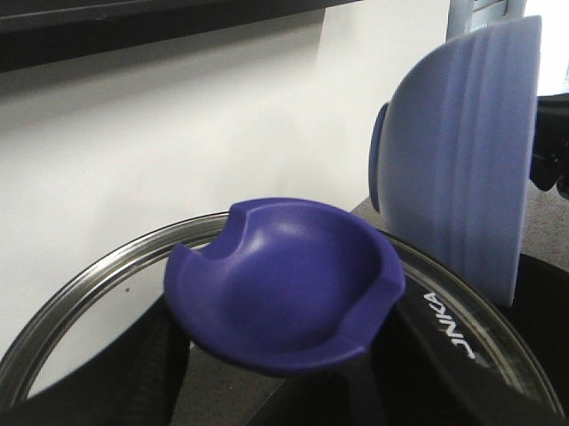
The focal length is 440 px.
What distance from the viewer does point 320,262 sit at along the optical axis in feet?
0.382

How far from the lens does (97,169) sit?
1.015ft

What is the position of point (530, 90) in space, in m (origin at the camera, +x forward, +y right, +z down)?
(0.163, 0.090, -0.038)

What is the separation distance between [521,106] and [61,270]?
0.967 feet

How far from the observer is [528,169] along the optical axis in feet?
0.571

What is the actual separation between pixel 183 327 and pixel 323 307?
0.109 feet

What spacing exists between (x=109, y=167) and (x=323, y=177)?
0.300m

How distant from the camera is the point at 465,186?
0.189 meters

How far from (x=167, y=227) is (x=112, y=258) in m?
0.025

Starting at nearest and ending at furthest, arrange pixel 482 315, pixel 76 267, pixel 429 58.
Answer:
pixel 482 315
pixel 429 58
pixel 76 267

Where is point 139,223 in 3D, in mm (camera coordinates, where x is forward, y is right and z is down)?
(350, -116, 22)

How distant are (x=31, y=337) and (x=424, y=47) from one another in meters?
0.691

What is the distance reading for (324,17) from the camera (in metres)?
0.474

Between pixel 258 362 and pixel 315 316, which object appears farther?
pixel 315 316

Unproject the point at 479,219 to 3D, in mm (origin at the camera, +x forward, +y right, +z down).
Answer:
(191, 84, 10)

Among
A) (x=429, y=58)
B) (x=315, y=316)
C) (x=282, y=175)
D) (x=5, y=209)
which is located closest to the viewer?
(x=315, y=316)

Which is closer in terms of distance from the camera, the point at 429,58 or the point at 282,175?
the point at 429,58

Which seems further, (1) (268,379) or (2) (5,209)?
(1) (268,379)

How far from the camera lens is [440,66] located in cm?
19.2

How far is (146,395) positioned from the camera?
78mm

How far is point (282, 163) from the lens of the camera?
48.6cm

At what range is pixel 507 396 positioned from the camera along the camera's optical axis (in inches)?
2.69

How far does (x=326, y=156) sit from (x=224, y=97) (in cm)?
20.1
